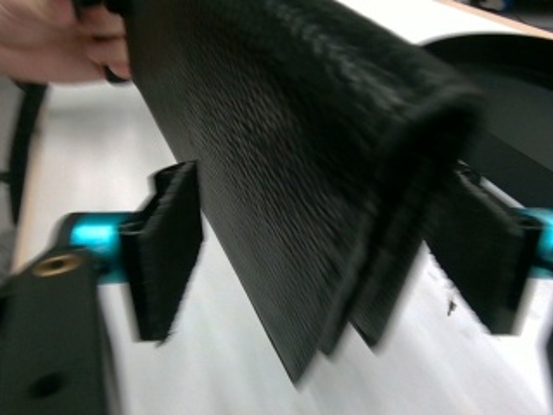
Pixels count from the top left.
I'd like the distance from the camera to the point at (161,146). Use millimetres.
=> 295 mm
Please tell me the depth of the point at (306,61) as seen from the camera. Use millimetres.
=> 68 mm
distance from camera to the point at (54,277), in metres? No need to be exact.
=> 0.06 m
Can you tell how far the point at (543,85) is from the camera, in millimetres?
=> 318 mm
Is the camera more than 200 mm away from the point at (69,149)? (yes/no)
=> yes
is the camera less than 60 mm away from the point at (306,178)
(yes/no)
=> no
